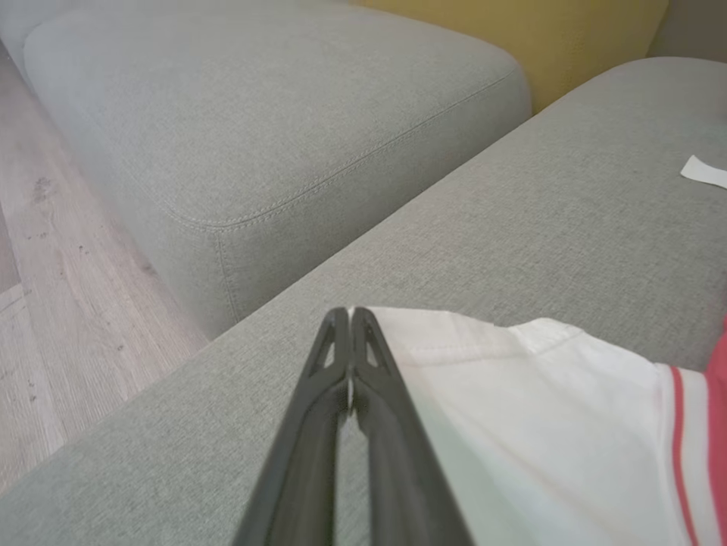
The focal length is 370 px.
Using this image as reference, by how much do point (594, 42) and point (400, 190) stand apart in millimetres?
398

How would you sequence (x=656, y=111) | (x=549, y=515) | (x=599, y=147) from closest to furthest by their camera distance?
(x=549, y=515) → (x=599, y=147) → (x=656, y=111)

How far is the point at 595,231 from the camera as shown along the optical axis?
0.242 metres

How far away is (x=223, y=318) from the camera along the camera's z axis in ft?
1.274

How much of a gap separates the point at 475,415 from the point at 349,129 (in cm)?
34.5

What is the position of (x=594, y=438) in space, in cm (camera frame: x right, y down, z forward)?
(9.3, 6.7, 14.8)

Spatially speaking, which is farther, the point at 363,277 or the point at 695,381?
the point at 363,277

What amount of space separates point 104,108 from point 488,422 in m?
0.622

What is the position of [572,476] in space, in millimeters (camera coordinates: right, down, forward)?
(80, 78, 139)

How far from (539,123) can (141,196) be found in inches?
16.81

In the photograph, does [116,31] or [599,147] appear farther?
[116,31]

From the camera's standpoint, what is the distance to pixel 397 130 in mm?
430

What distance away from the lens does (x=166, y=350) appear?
0.636 m

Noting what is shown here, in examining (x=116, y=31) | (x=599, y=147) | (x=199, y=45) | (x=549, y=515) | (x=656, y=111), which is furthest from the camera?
(x=116, y=31)

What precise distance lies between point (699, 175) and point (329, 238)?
30.7cm

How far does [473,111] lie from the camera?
0.487m

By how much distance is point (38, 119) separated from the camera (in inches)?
51.71

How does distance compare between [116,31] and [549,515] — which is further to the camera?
[116,31]

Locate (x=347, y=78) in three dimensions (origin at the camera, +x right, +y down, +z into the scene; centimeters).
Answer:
(-2.0, -24.3, 46.9)

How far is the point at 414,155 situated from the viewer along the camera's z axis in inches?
17.28

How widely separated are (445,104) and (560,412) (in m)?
0.408

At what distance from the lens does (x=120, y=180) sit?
1.446 feet

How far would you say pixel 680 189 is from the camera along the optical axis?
0.265 m
